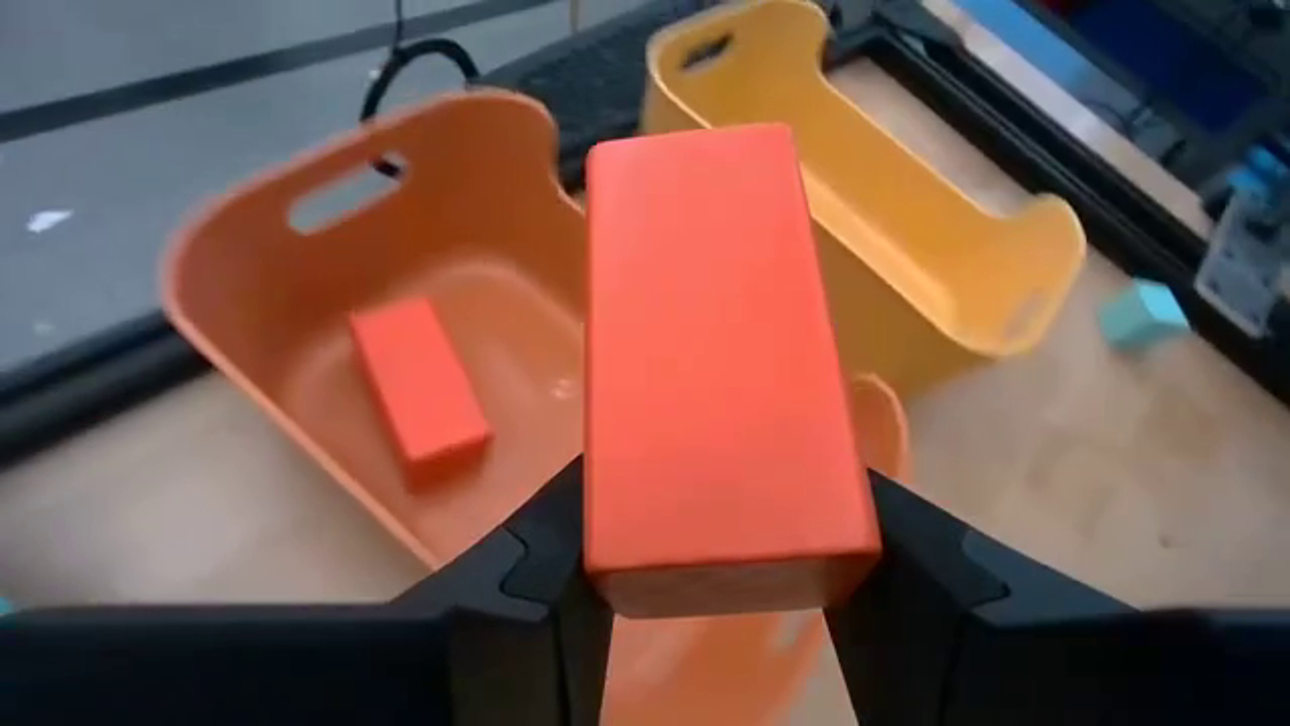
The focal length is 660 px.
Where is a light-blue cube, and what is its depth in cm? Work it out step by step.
Pixel: (1139, 319)
Edge pixels: (1129, 289), (1152, 343)
Apparent size = √((1152 - 1129)² + (343 - 289)²) = 59 px
Real size ≈ 3.5 cm
Depth = focal length · real size / apparent size = 660 · 3.5 / 59 = 39.2 cm
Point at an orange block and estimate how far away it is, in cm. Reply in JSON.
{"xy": [732, 523], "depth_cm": 7.0}
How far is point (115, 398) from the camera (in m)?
0.214
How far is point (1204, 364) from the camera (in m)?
0.428
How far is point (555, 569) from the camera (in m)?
0.066
